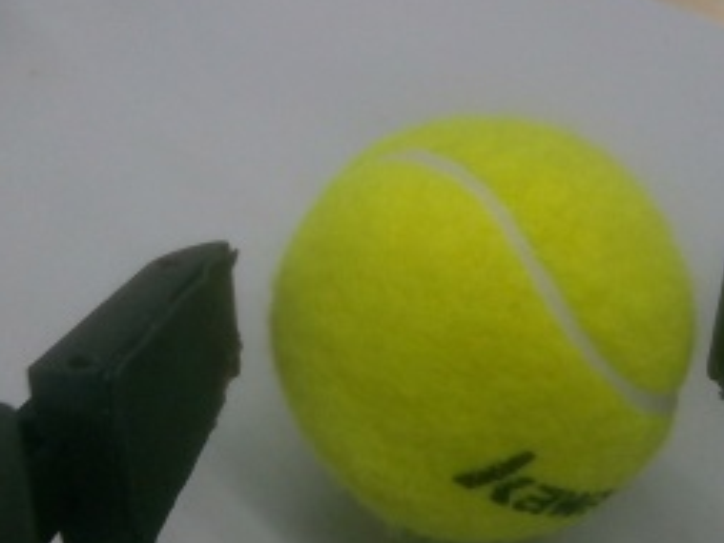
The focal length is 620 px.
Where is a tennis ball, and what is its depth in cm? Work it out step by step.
Position in the image: (482, 307)
Opposite edges: (352, 162), (615, 490)
Apparent size = sqrt((615 - 352)^2 + (490 - 162)^2) = 420 px
Actual size: about 5.2 cm
Depth = focal length * actual size / apparent size = 620 * 5.2 / 420 = 7.7 cm
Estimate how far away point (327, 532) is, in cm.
11.7
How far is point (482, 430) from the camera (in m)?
0.08
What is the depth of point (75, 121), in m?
0.17
